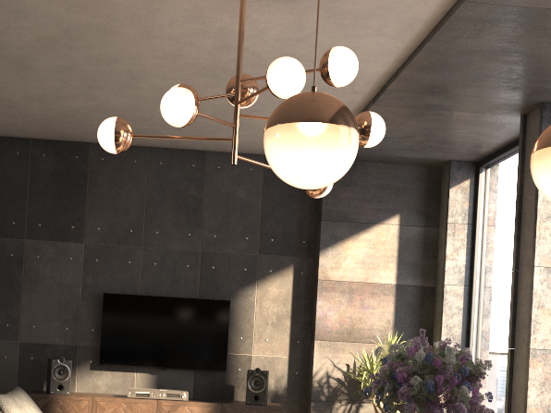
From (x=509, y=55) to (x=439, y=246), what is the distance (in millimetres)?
3189

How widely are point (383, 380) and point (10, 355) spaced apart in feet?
21.4

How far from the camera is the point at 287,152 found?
2027 millimetres

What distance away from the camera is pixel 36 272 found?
798 centimetres

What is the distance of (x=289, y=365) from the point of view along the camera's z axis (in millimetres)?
8164

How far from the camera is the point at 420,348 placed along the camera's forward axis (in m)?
2.04

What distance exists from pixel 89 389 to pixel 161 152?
8.15ft

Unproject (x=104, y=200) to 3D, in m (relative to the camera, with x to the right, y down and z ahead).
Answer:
(-1.71, -0.06, 8.18)

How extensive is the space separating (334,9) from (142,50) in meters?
1.43

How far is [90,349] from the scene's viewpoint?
7.93 m

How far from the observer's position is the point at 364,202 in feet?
27.3

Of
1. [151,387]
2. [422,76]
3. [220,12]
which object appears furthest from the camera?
[151,387]

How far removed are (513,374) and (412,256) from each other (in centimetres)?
223

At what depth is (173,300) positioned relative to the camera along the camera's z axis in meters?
8.03

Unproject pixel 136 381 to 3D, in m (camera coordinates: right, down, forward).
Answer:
(-1.38, 1.73, 7.93)

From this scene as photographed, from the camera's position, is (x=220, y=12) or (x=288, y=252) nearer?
(x=220, y=12)

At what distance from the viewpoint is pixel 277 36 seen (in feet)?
17.6

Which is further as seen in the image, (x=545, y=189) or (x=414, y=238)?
(x=414, y=238)

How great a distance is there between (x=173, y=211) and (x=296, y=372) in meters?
2.05

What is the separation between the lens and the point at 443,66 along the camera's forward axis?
5.64 meters

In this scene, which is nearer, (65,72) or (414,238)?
(65,72)

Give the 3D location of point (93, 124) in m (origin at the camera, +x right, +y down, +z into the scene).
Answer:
(-1.66, -0.75, 7.58)

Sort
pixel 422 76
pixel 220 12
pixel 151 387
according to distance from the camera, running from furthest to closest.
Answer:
pixel 151 387 > pixel 422 76 > pixel 220 12
